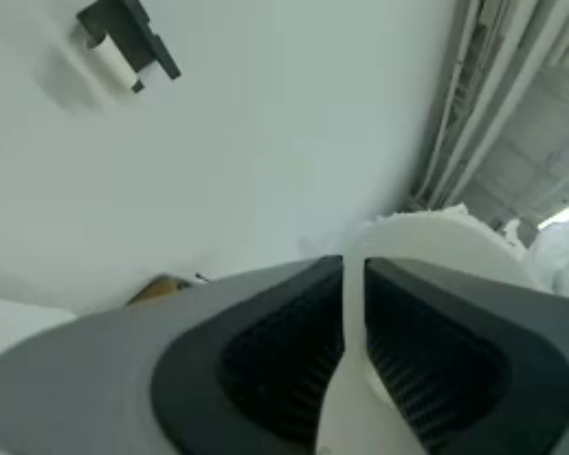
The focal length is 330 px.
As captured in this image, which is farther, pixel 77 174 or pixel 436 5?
pixel 436 5

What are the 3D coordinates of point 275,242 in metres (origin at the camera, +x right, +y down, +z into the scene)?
(-0.052, 0.091, 2.052)

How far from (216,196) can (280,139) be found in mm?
321

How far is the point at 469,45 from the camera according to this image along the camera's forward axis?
5.265 ft

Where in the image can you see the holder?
(126, 40)

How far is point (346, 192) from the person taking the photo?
2.31 meters

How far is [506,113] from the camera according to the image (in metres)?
1.83

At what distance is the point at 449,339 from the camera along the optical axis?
0.08 m

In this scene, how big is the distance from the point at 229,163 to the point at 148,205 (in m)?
0.30

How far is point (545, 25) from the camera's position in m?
1.10

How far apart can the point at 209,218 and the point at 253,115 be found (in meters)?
0.48

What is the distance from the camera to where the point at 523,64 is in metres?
1.42

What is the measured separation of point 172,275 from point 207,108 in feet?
2.68

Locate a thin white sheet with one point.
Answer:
(367, 396)

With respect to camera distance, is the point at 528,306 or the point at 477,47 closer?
the point at 528,306

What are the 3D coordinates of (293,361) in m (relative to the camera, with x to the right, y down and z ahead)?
(0.002, 0.039, 0.102)

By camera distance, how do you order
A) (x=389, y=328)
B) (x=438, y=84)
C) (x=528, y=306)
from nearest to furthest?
(x=528, y=306) < (x=389, y=328) < (x=438, y=84)

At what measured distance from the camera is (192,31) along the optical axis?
2.199 feet

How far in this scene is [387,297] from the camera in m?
0.10
